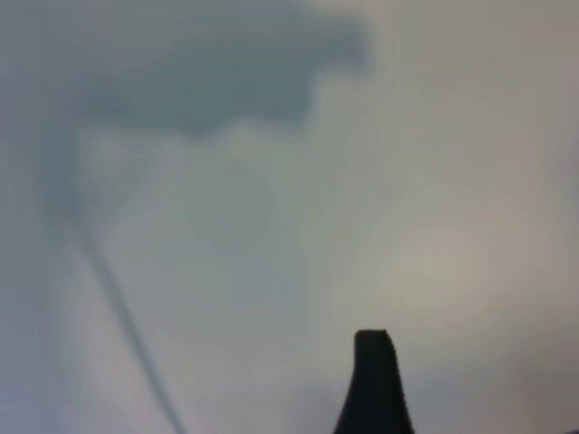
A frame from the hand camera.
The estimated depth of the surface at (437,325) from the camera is 260mm.
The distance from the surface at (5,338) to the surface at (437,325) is 229mm.
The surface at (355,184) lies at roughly 248mm from the camera.
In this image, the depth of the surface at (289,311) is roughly 251mm.
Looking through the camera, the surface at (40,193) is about 236mm away.
